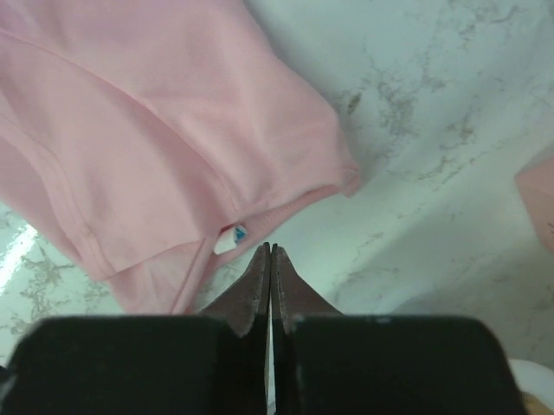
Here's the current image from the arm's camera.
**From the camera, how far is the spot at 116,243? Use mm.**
The depth is 230 mm.

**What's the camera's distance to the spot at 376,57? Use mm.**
Estimated at 199 mm.

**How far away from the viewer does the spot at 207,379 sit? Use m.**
It's about 0.031 m away.

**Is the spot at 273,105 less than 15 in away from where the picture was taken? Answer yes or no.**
yes

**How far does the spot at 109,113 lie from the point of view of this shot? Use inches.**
Around 8.3 in.

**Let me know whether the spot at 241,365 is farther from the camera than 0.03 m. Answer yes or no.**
yes

